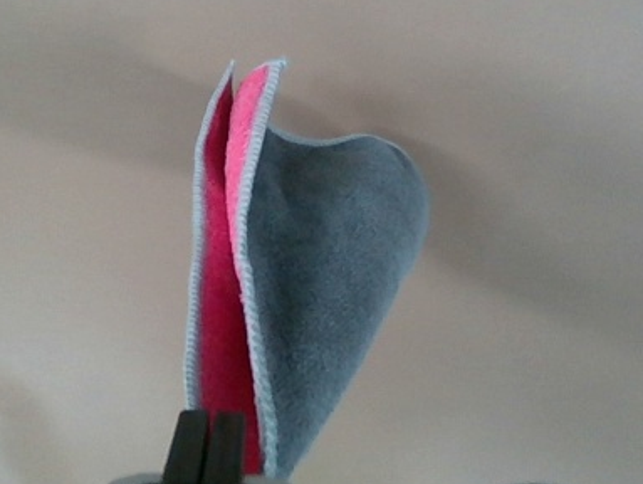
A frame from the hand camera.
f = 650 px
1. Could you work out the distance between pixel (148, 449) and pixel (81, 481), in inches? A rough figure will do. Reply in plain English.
4in or so.
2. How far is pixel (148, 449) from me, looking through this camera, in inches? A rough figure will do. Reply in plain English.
It's about 25in away.
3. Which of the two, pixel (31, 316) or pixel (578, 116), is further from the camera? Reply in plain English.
pixel (31, 316)
